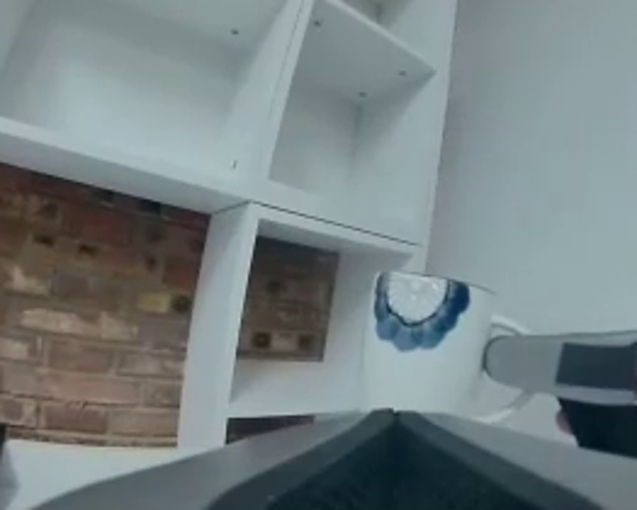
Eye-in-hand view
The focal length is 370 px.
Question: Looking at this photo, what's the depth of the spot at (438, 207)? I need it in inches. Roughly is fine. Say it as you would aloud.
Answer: Forty inches.

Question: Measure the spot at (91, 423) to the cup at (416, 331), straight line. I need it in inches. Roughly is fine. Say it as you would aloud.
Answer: Twenty-eight inches.

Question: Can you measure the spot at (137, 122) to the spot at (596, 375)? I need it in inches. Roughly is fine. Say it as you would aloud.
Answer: Twenty-seven inches.

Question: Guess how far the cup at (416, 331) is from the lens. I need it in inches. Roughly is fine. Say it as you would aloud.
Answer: Seven inches.

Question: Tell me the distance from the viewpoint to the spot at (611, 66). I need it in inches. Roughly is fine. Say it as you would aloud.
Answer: Twenty-four inches.

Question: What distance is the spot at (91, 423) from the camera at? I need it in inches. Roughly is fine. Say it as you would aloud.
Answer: Twenty-five inches.

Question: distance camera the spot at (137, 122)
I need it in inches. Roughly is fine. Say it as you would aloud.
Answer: Twenty-three inches.

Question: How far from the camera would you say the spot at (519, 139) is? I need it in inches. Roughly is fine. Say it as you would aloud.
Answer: Thirty-two inches.

